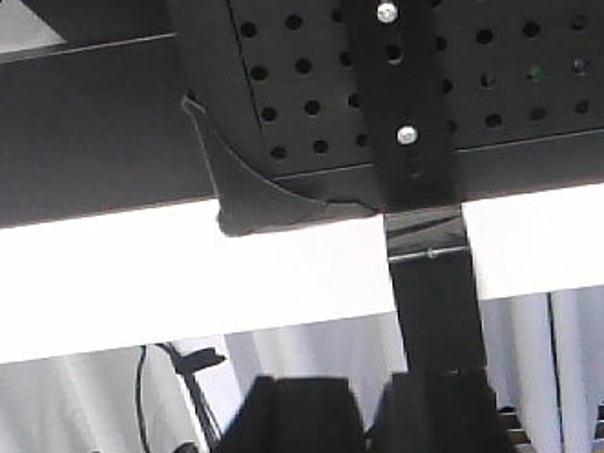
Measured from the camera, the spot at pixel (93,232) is 386 millimetres away.
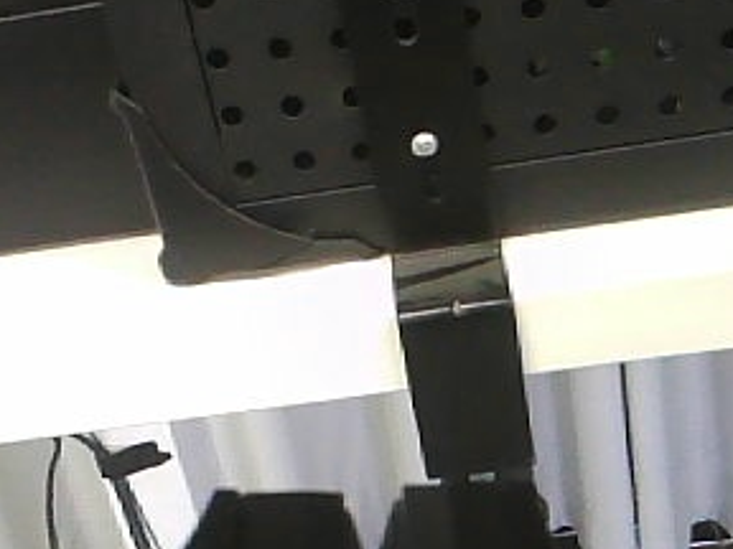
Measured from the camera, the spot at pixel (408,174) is 331 millimetres away.
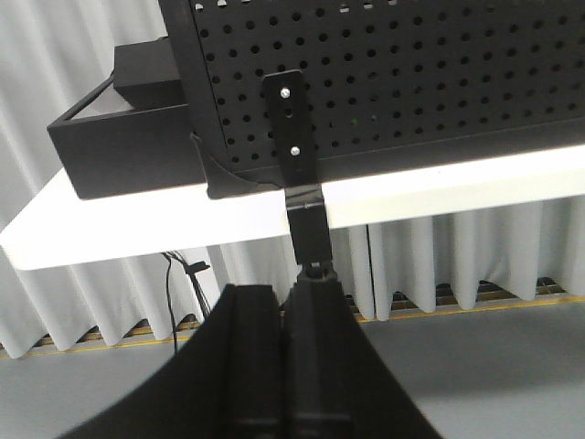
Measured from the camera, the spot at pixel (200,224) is 363 millimetres away.
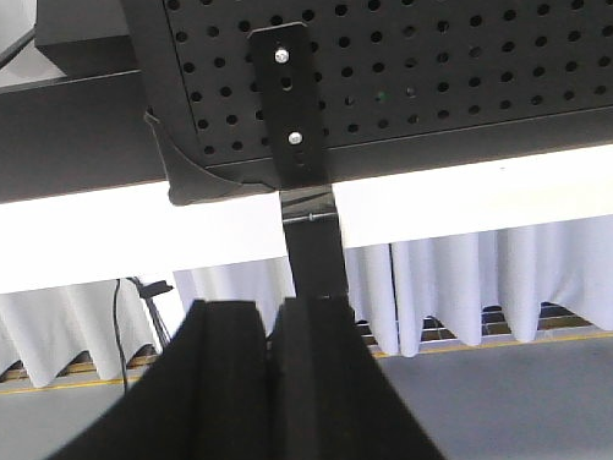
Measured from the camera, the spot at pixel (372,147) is 333 millimetres away.
